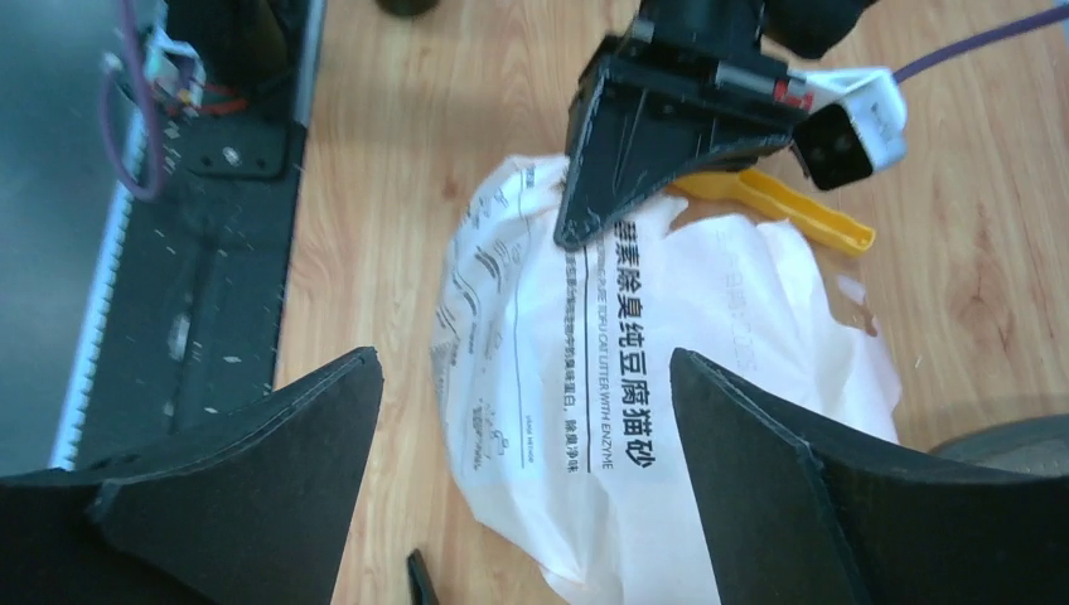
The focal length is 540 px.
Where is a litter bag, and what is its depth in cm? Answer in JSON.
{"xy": [562, 324], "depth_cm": 24.2}
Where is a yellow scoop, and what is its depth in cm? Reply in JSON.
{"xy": [830, 227], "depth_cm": 42.8}
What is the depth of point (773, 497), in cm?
8.9
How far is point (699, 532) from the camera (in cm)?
20.6
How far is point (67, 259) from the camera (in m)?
0.38
